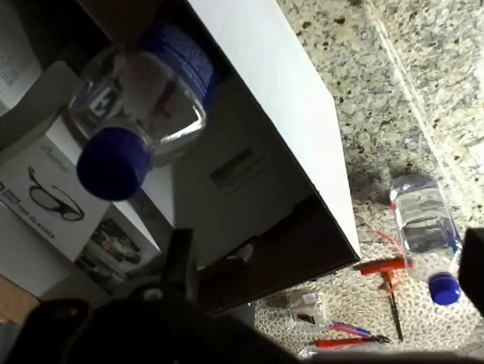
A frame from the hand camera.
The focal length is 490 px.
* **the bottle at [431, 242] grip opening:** 0.063 m
